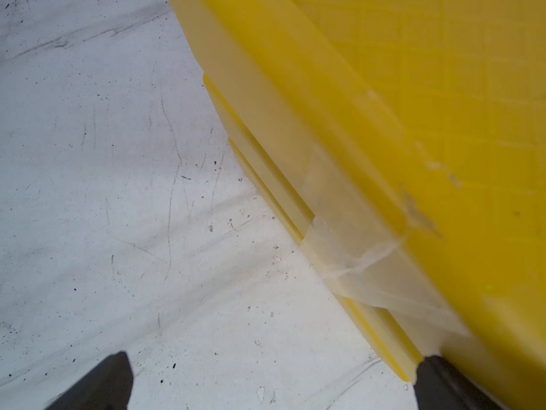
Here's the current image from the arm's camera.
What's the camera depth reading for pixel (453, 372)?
8.5 cm.
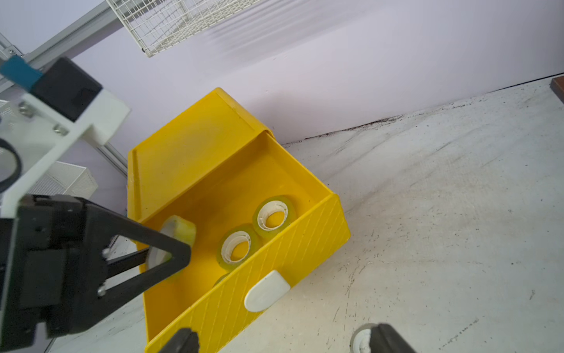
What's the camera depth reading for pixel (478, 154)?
42.6 cm.
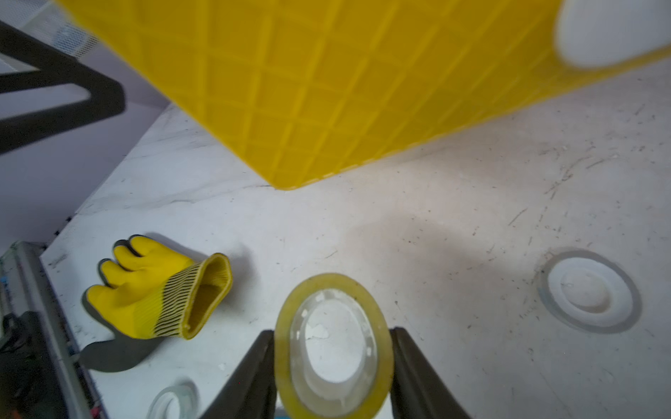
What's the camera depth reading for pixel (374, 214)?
23.2 cm.
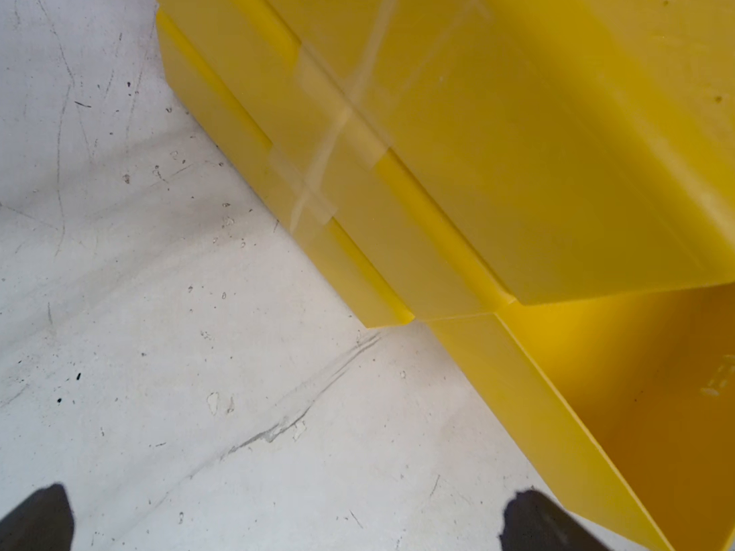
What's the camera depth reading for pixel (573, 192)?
11.3 cm.
